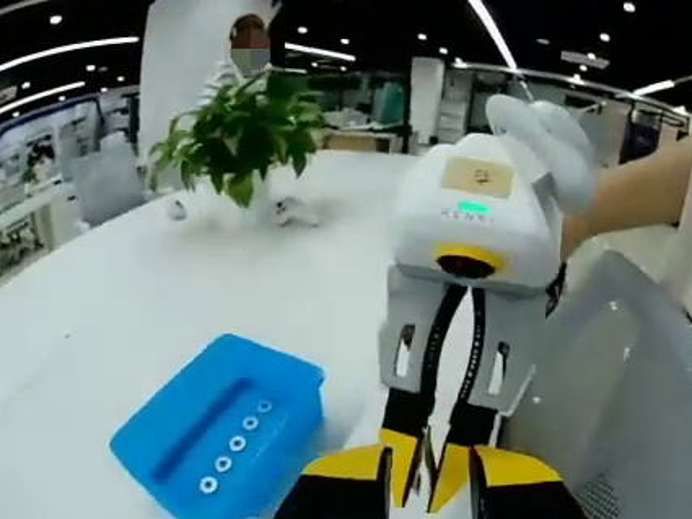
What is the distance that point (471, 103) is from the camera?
497.4 centimetres

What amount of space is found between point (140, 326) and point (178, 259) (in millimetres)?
216

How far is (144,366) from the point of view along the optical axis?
0.35 metres

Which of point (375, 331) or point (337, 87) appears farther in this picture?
point (337, 87)

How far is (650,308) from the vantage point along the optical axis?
0.594ft

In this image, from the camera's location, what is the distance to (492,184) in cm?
10.8

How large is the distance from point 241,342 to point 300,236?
0.39 meters

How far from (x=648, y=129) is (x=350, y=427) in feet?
16.76

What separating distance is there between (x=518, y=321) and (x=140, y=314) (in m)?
0.51

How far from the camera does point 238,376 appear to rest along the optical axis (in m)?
0.32

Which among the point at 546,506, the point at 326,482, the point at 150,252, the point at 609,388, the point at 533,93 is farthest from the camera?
the point at 533,93

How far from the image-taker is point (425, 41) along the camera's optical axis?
4371 mm

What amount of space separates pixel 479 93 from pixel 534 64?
3.530 feet

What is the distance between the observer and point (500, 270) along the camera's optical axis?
116mm

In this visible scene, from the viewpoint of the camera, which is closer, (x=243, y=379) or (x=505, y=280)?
(x=505, y=280)

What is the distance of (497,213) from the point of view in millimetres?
104

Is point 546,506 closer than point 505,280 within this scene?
Yes

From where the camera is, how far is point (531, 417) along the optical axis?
0.27 meters

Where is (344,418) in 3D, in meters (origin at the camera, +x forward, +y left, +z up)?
(0.287, 0.007, -0.142)

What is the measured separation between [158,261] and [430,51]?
5.44 metres

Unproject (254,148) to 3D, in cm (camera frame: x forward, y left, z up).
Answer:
(62.4, 18.3, 20.9)

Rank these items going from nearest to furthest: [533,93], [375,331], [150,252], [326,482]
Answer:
[326,482] < [375,331] < [150,252] < [533,93]

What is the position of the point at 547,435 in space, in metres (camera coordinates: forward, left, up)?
(0.241, -0.174, -0.161)
